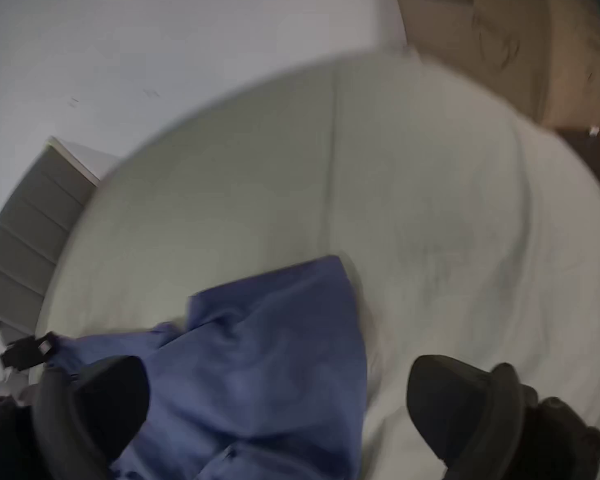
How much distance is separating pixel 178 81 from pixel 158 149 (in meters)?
0.299

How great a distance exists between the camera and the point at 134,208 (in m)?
0.426

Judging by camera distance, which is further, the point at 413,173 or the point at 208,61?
the point at 208,61

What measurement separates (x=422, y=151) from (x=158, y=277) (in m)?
0.392

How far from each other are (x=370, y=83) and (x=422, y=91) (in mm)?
115

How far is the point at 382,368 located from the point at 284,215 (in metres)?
0.189

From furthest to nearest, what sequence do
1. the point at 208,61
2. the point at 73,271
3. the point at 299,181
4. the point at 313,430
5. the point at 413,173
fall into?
the point at 208,61
the point at 73,271
the point at 299,181
the point at 413,173
the point at 313,430

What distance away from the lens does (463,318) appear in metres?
0.152

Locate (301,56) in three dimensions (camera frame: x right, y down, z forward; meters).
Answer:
(0.021, -0.620, 0.632)

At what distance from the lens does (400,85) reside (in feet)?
1.238

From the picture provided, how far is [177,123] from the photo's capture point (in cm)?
69.3

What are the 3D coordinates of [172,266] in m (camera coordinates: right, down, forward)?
(-0.172, 0.035, 0.281)

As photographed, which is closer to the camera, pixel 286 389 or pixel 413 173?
pixel 286 389

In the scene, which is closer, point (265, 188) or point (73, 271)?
point (265, 188)

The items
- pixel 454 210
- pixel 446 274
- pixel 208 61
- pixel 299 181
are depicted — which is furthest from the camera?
pixel 208 61

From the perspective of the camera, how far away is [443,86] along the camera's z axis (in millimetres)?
345

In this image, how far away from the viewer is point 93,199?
66.7cm

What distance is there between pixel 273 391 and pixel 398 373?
9.9 cm

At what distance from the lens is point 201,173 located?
0.392 metres

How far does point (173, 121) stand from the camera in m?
0.750

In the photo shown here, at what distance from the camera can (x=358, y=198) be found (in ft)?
0.818

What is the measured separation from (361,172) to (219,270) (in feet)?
0.669

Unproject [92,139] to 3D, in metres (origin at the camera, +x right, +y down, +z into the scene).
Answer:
(-0.936, -0.481, 0.707)
